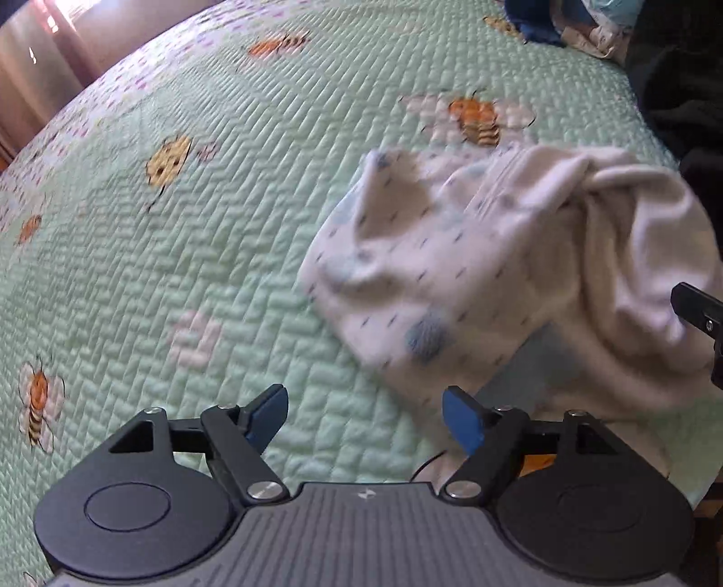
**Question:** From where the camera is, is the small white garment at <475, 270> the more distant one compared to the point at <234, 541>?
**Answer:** yes

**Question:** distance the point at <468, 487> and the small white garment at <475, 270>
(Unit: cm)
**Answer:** The 3D distance between the point at <468, 487> and the small white garment at <475, 270> comes to 11.6 centimeters.

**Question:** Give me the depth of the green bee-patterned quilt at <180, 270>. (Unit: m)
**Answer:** From the viewpoint of this photo, the green bee-patterned quilt at <180, 270> is 0.255 meters away.

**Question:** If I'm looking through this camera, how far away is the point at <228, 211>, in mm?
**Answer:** The point at <228, 211> sits 272 millimeters from the camera.

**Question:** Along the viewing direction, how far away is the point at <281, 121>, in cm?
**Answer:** The range from the camera to the point at <281, 121> is 31.7 centimeters.

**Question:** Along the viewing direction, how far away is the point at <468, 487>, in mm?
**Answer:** The point at <468, 487> sits 61 millimeters from the camera.

